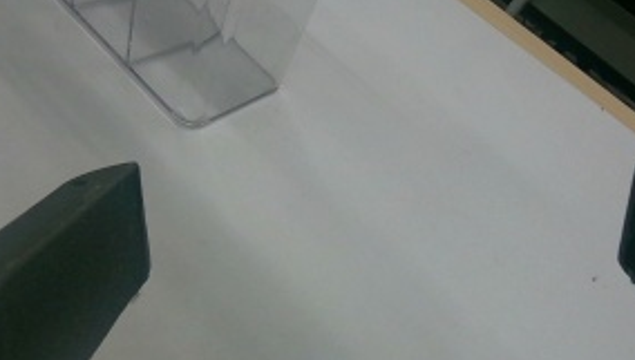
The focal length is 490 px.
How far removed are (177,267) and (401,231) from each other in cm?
9.6

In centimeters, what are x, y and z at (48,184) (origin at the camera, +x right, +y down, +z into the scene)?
(-9.2, 0.1, 16.9)

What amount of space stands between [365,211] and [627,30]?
1590mm

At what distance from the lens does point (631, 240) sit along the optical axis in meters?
0.08

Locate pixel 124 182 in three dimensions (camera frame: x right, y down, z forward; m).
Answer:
(-0.031, 0.000, 0.081)

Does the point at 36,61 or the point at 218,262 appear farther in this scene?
the point at 36,61

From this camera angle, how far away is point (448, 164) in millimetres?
253

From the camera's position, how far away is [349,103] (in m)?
0.25

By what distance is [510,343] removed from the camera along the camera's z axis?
0.20 meters

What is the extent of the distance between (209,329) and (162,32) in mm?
107

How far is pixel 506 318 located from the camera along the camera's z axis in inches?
8.15

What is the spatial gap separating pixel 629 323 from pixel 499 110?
137mm

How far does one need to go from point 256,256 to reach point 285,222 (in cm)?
2.0

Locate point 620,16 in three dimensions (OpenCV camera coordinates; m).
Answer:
(0.946, -0.508, 1.440)

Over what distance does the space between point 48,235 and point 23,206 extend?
116 mm

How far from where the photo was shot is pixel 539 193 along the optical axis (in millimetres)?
266

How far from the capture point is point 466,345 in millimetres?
192

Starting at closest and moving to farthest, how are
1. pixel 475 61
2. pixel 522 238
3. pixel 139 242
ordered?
pixel 139 242, pixel 522 238, pixel 475 61

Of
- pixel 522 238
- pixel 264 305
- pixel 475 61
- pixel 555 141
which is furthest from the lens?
pixel 475 61

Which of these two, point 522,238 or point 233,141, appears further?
point 522,238

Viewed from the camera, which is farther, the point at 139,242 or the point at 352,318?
the point at 352,318

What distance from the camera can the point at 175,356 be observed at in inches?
6.01

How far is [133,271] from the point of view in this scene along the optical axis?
8.6 centimetres
